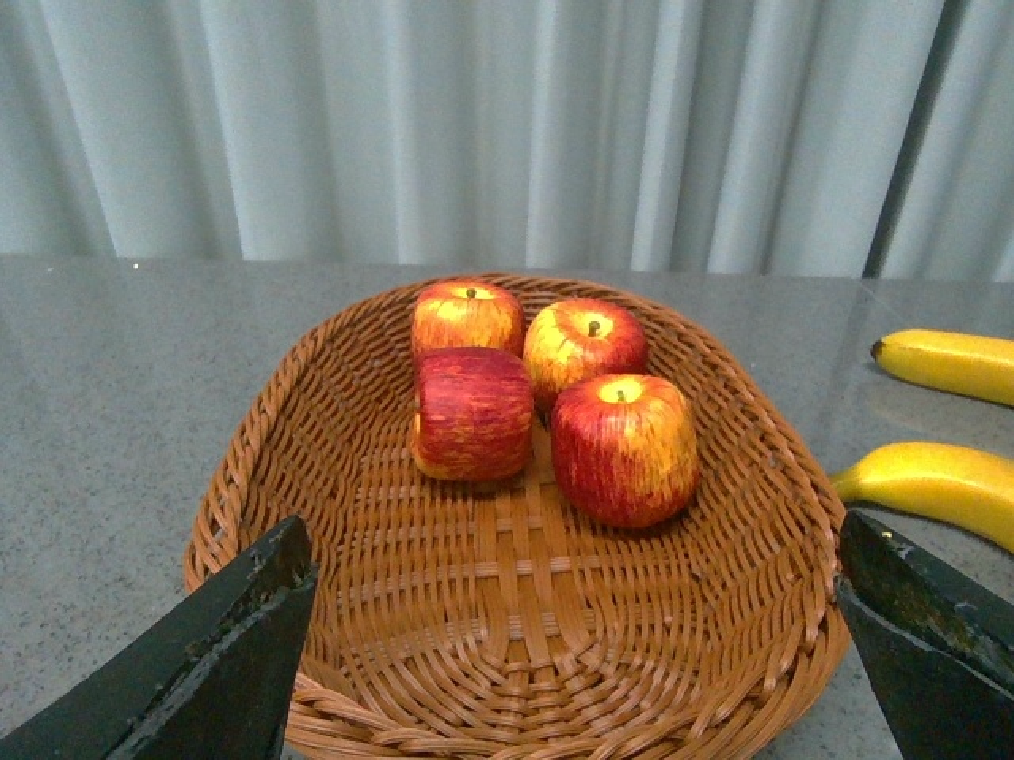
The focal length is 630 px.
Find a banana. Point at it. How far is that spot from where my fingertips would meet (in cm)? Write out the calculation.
Where the fingertips would meet: at (561, 522), depth ≈ 10.2 cm
Banana: at (970, 364), depth ≈ 42.4 cm
Ahead = object depth − fingertip depth = 42.4 − 10.2 = 32.2 cm
Right of the fingertips ≈ 30.6 cm
Down from the fingertips ≈ -3.8 cm
Straight-line distance = √(ahead² + right² + down²) = √(32.2² + 30.6² + (-3.8)²) = 44.6 cm
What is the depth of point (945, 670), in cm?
7.8
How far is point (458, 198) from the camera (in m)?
0.65
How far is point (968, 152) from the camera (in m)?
0.60
